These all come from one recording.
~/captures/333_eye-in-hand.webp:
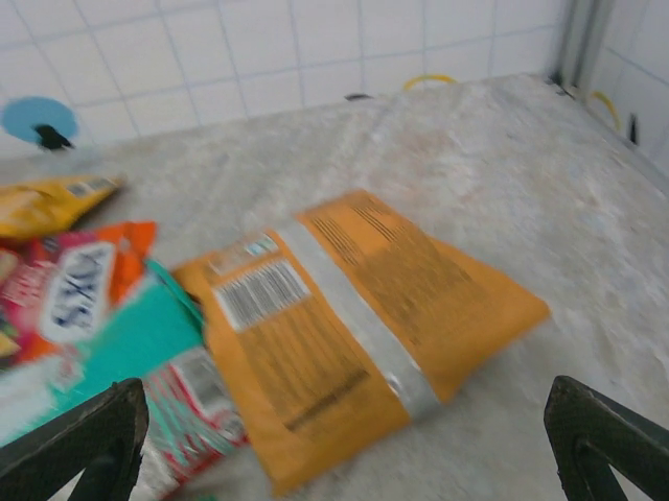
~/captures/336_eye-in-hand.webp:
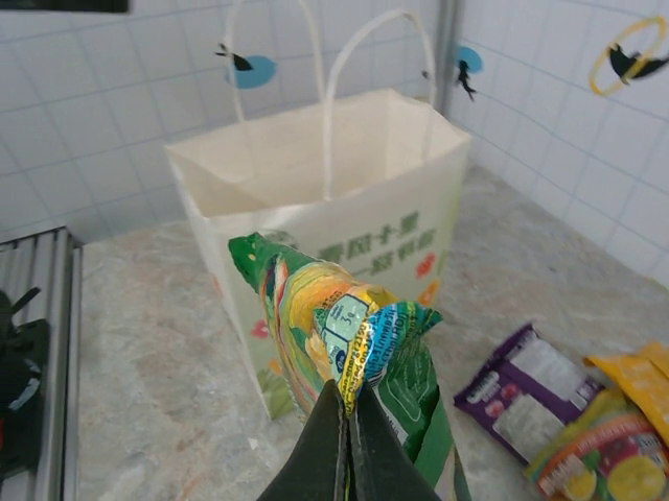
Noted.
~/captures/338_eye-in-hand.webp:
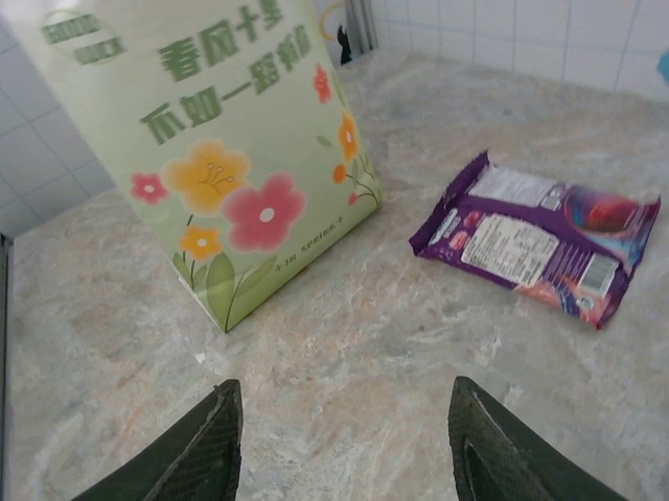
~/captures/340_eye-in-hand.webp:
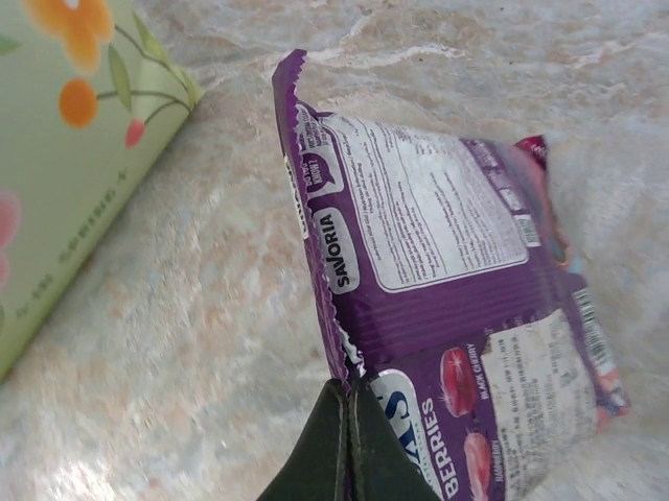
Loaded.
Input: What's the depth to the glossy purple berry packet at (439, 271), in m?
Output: The depth is 0.109 metres.
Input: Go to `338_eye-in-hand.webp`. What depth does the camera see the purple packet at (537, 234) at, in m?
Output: About 0.313 metres from the camera.
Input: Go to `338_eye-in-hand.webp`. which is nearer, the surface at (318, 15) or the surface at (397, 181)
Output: It's the surface at (397, 181).
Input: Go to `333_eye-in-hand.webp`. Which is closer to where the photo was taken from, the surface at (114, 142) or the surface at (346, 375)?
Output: The surface at (346, 375), it seems.
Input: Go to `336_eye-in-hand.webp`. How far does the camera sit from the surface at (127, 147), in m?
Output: Roughly 0.649 metres.
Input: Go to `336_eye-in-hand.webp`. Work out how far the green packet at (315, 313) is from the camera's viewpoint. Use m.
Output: About 0.097 metres from the camera.
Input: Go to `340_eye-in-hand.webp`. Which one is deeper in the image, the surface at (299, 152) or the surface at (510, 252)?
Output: The surface at (510, 252) is more distant.
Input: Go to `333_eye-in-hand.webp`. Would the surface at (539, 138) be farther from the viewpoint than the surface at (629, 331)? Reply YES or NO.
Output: YES.
